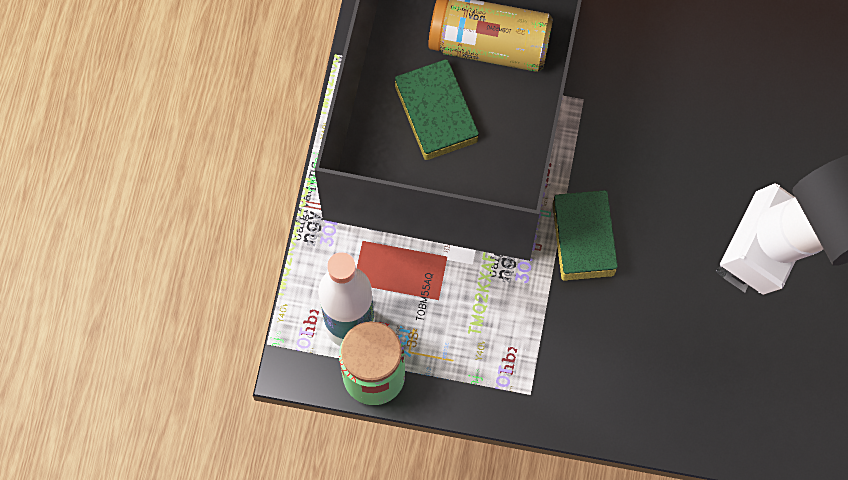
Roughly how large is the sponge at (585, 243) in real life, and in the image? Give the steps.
Physical size ≈ 10.6 cm
Edge pixels: (579, 192), (590, 277)
Size in the image = √((590 − 579)² + (277 − 192)²) = 86 px
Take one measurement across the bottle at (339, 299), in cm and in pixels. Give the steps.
Physical size ≈ 5.8 cm
Edge pixels: (320, 303), (371, 293)
Size in the image = √((371 − 320)² + (303 − 293)²) = 52 px
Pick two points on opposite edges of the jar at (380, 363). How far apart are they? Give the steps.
Physical size ≈ 7.3 cm
Edge pixels: (340, 363), (404, 363)
Size in the image = 404 − 340 = 64 px
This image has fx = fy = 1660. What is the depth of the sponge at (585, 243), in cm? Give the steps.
Distance from the camera = focal length × physical size / size in the image = 1660 × 10.6 / 86 = 204.6 cm
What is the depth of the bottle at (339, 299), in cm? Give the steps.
Distance from the camera = focal length × physical size / size in the image = 1660 × 5.8 / 52 = 185.2 cm
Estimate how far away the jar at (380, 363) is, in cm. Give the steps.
Distance from the camera = focal length × physical size / size in the image = 1660 × 7.3 / 64 = 189.3 cm
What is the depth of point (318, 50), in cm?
307.1
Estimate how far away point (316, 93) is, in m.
3.04
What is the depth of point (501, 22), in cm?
204.8
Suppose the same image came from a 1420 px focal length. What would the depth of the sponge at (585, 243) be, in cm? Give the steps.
Distance from the camera = focal length × physical size / size in the image = 1420 × 10.6 / 86 = 175.0 cm
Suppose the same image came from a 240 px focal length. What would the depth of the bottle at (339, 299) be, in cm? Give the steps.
Distance from the camera = focal length × physical size / size in the image = 240 × 5.8 / 52 = 26.8 cm
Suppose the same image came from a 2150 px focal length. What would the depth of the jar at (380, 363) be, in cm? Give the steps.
Distance from the camera = focal length × physical size / size in the image = 2150 × 7.3 / 64 = 245.2 cm
